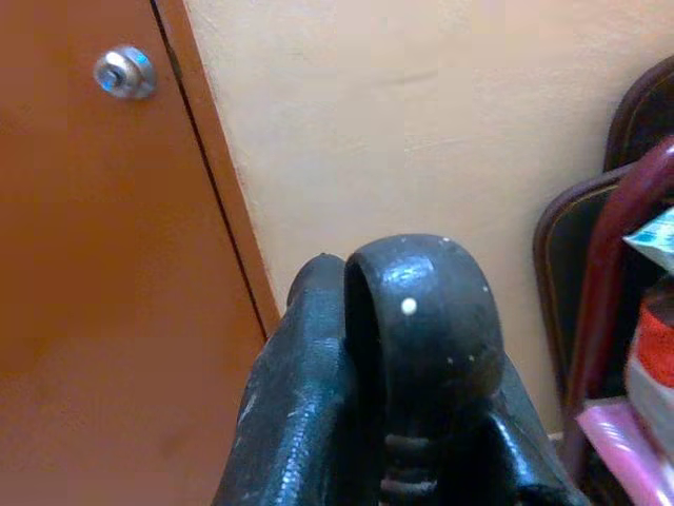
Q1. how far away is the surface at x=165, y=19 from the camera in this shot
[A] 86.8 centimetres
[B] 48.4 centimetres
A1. B

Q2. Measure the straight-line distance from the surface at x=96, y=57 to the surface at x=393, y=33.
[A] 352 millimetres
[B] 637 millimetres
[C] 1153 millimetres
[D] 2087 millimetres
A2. A

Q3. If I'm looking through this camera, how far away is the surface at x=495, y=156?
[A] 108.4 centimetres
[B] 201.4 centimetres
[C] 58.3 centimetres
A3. C

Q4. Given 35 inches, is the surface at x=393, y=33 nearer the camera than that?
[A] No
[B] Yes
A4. B

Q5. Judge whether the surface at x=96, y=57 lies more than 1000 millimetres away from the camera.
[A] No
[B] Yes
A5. A

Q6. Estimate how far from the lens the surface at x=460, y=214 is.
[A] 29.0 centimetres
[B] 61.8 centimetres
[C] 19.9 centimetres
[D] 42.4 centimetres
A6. B

